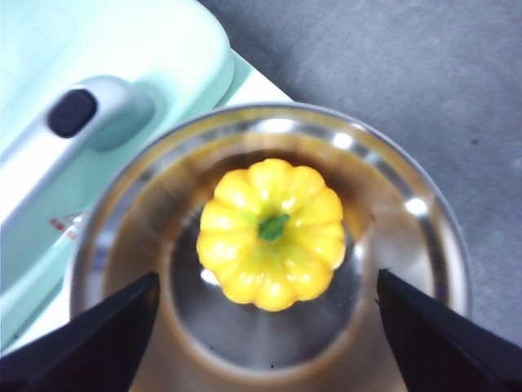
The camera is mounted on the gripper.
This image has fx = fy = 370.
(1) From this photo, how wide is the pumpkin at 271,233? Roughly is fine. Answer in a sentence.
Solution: The pumpkin at 271,233 measures 0.07 m across.
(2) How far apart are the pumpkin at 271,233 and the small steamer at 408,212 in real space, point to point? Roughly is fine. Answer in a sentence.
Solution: The actual distance between the pumpkin at 271,233 and the small steamer at 408,212 is close to 0.06 m.
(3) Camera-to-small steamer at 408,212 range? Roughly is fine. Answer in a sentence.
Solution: The range from the camera to the small steamer at 408,212 is 0.15 m.
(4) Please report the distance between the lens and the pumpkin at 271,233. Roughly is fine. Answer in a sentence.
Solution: The pumpkin at 271,233 is at a depth of 0.17 m.
